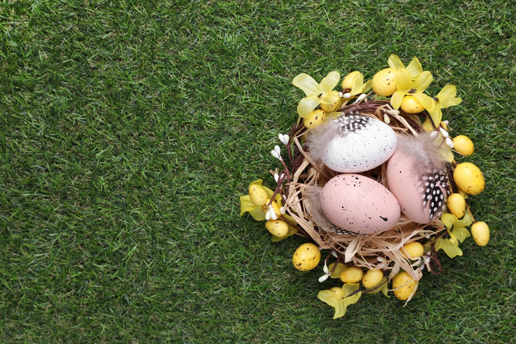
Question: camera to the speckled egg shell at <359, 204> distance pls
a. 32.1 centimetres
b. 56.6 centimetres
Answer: a.

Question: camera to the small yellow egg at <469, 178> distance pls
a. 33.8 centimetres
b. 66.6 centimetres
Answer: a.

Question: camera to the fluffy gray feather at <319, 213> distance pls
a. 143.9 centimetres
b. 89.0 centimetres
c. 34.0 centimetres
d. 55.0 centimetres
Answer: c.

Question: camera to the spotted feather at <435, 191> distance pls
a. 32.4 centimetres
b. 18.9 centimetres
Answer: a.

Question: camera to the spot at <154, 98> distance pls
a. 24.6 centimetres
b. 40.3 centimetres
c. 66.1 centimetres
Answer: b.

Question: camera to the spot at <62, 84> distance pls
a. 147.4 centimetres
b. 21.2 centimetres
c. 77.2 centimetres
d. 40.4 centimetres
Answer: d.

